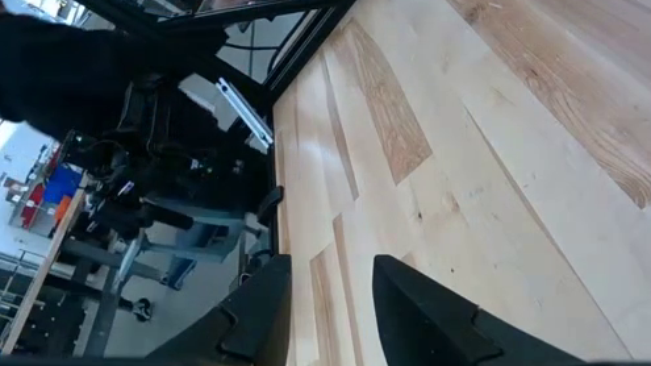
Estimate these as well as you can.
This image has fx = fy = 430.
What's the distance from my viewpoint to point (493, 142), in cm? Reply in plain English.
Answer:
The estimated depth of point (493, 142) from the camera is 33.6 cm.
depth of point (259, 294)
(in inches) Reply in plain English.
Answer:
In camera coordinates, point (259, 294) has a depth of 3.1 in.
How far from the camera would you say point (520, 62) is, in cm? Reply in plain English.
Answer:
Point (520, 62) is at a depth of 35.3 cm.
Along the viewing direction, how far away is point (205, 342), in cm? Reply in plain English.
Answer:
The distance between the lens and point (205, 342) is 6.1 cm.
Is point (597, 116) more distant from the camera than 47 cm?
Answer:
No.
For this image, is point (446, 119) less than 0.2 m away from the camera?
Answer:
No.
